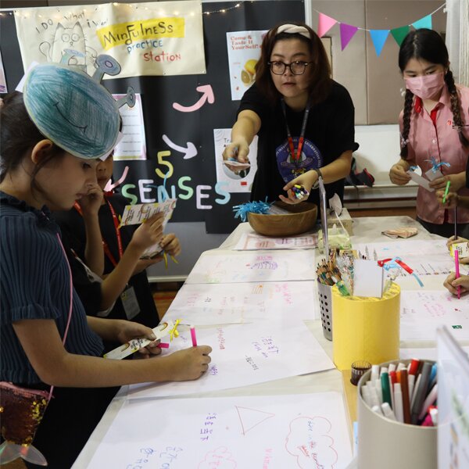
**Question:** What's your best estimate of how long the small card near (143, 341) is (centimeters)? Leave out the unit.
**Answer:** 18.6

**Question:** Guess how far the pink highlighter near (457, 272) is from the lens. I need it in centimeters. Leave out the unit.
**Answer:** 174.7

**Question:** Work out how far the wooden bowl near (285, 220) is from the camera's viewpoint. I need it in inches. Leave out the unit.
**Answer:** 89.7

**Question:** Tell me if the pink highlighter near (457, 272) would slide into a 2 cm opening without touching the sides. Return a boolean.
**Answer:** true

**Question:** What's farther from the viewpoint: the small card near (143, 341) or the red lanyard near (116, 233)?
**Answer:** red lanyard

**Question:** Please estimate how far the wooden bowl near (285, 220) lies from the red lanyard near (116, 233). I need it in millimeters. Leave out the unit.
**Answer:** 542

